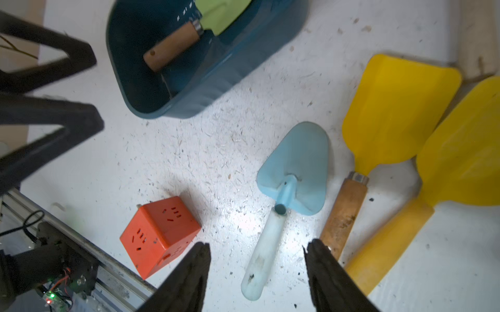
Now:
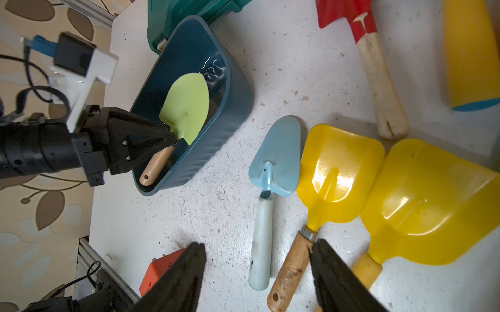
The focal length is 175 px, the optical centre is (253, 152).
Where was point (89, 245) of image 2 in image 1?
[23, 194]
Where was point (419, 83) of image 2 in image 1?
out of view
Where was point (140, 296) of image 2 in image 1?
[106, 251]
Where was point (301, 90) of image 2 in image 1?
[364, 19]
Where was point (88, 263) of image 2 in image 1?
[21, 215]
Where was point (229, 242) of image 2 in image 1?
[242, 190]
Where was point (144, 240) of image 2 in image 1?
[116, 187]
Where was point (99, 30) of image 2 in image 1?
out of view
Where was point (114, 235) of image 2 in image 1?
[65, 181]
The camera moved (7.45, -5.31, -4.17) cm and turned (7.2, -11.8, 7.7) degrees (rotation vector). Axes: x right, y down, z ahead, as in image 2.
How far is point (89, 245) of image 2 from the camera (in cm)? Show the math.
Match in image 1: (23, 194)
Lens distortion: small, but non-square pixels can throw off triangulation
Depth by eye ≈ 56.8 cm
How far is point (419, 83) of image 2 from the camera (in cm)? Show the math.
Match in image 1: out of view, so can't triangulate
Depth by eye ≈ 15.3 cm
